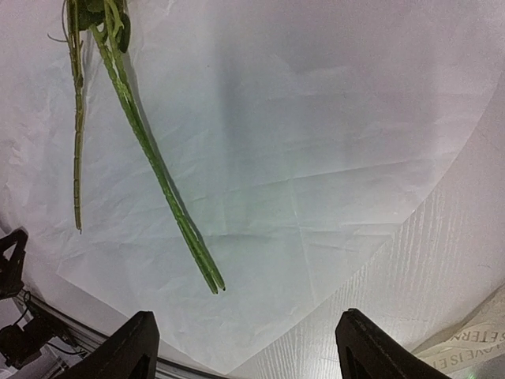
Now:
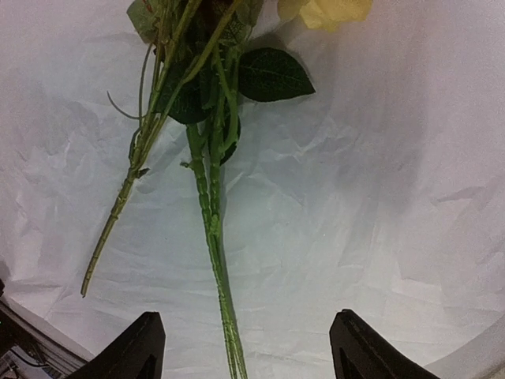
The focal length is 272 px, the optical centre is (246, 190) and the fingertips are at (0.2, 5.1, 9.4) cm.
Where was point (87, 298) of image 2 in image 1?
[84, 233]
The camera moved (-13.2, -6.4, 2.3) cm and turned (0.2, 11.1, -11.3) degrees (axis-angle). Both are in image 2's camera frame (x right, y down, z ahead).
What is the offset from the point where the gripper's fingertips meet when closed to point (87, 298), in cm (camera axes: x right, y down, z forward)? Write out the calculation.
Match in image 1: (84, 233)
Lens distortion: too large to triangulate
Estimated depth ≈ 23.7 cm
Right of the camera ≈ -16.8 cm
Down from the camera ≈ 11.4 cm
From the fingertips = (right, down, depth) − fingertips = (-16.8, 11.4, 23.7) − (0.2, 5.1, 9.4) = (-17.0, 6.3, 14.3) cm
If I closed now, would that point be between the fingertips? no
